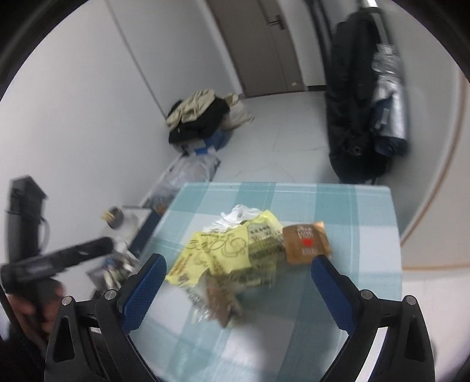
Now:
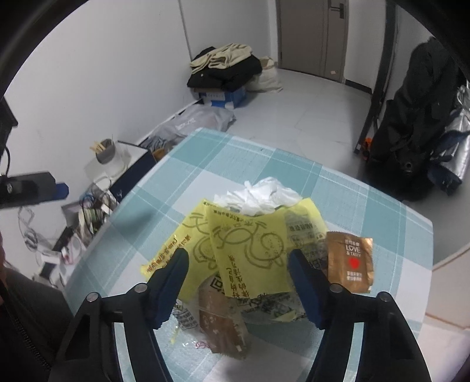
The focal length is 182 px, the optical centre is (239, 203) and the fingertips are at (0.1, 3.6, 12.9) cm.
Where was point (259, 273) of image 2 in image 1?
[231, 260]
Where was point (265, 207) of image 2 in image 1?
[233, 225]
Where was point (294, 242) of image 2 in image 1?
[254, 239]
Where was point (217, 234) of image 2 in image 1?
[205, 246]
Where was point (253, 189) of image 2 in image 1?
[226, 216]
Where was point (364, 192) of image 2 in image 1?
[313, 190]
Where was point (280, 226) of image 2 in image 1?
[243, 233]
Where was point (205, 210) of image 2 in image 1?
[198, 237]
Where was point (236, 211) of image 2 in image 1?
[216, 232]
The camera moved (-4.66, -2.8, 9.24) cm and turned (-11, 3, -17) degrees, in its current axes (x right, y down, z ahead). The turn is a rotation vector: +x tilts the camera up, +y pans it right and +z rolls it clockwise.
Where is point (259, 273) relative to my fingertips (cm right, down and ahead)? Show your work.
Same point in image 1: (231, 260)
Lens distortion: small
With the camera's turn undone = (231, 260) rotated by (11, -3, 17) degrees = (211, 218)
Parallax in y = 218 - 273 = -55 px
Pixels from centre = 218 - 203 = 15 px
Depth = (focal length * move down - pixels from centre * move ahead) / parallax = (182 * (-2.8) - 15 * 9.24) / (-55) = (-509.6 - 138.6) / (-55) = -648.2 / (-55) = 11.8 cm
Right of the camera: about 1.4 cm
Down from the camera: about 4.8 cm
Offset = (right, down, depth) - fingertips = (1.4, 4.8, 11.8) - (0.1, 3.6, 12.9) = (1.3, 1.2, -1.1) cm
Between the fingers? yes
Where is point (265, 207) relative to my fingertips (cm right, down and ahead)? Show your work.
Same point in image 1: (233, 225)
Lens distortion: small
With the camera's turn undone = (233, 225) rotated by (11, -3, 17) degrees = (223, 186)
Parallax in x = 223 - 265 = -42 px
Pixels from centre = 223 - 239 = -16 px
Depth = (focal length * move right - pixels from centre * move ahead) / parallax = (182 * (-4.66) - (-16) * 9.24) / (-42) = (-848.12 - (-147.84)) / (-42) = -700.28 / (-42) = 16.7 cm
Right of the camera = (x - centre x) * depth / focal length = (265 - 239) * 16.7 / 182 = 2.4 cm
Down from the camera = (y - centre y) * depth / focal length = (207 - 203) * 16.7 / 182 = 0.4 cm
Offset = (right, down, depth) - fingertips = (2.4, 0.4, 16.7) - (0.1, 3.6, 12.9) = (2.3, -3.2, 3.8) cm
Between the fingers? no
